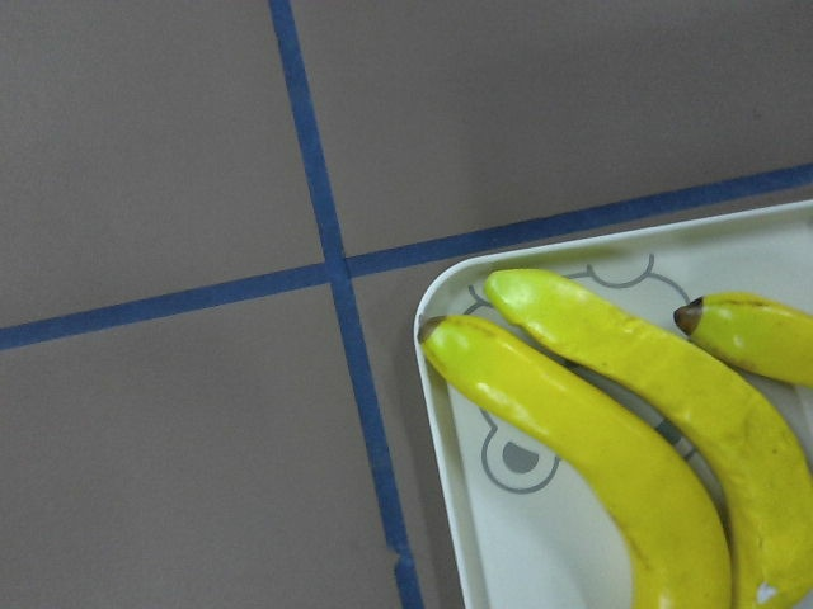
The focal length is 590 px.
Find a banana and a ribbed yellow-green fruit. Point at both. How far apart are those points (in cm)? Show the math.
Banana: pixel (658, 504), depth: about 23.5 cm
Ribbed yellow-green fruit: pixel (757, 335), depth: about 24.1 cm
Difference in the image plane: about 8.0 cm
Depth difference = 24.1 - 23.5 = 0.6 cm
Distance = sqrt(difference in the image plane^2 + depth difference^2) = sqrt(8.0^2 + 0.6^2) = 8.0 cm
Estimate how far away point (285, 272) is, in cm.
27.4
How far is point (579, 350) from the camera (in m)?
0.24
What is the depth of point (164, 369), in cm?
27.3
